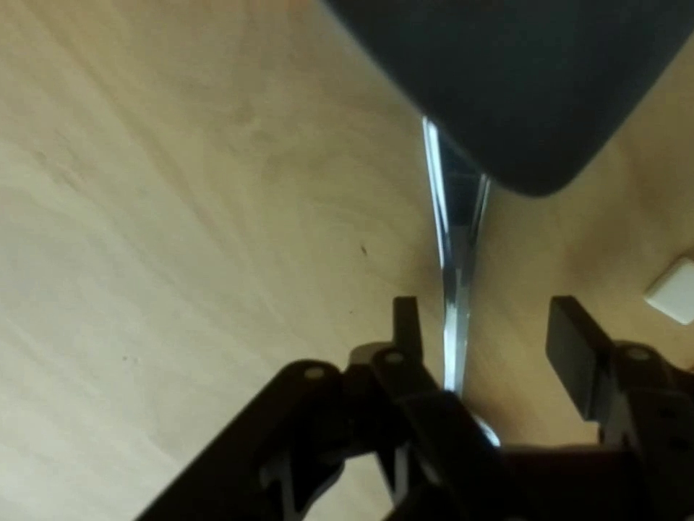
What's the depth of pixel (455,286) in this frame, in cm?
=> 16.7 centimeters
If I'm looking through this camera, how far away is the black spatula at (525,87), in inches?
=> 3.9 inches
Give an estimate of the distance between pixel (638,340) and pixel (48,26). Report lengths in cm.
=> 20.0 centimeters
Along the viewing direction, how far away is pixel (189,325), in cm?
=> 18.7 centimeters
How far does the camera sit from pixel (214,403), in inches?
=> 8.0 inches
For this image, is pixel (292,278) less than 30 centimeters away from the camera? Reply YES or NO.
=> YES
